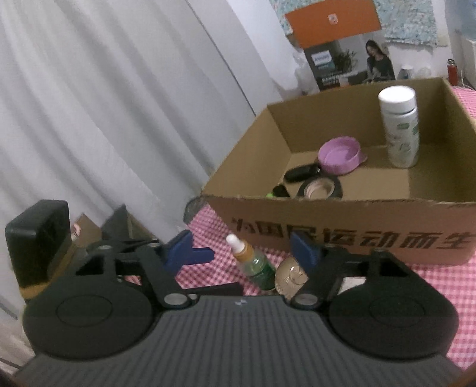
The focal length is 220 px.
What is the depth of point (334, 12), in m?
0.734
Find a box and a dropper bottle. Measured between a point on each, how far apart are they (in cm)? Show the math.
Box: pixel (342, 220), depth ~ 17.2 cm
Dropper bottle: pixel (253, 262), depth ~ 21.9 cm
Offset across the image ~ 8.8 cm
Depth offset = 21.9 - 17.2 = 4.7 cm
Straight-line distance = sqrt(offset across the image**2 + depth offset**2) = sqrt(8.8**2 + 4.7**2) = 10.0 cm
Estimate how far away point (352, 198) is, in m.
0.281
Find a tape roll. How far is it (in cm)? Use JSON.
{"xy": [321, 187], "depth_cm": 32.1}
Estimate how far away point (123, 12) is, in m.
0.886
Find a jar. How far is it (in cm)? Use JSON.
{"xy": [291, 277], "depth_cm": 20.4}
